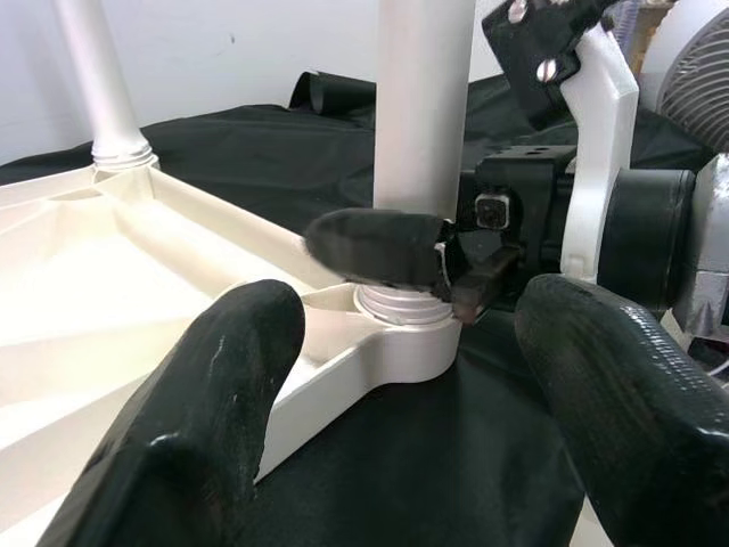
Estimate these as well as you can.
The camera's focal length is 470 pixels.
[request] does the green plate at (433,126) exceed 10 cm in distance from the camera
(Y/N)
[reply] No green plate in view
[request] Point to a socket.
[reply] (400,331)
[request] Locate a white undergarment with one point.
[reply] Not visible
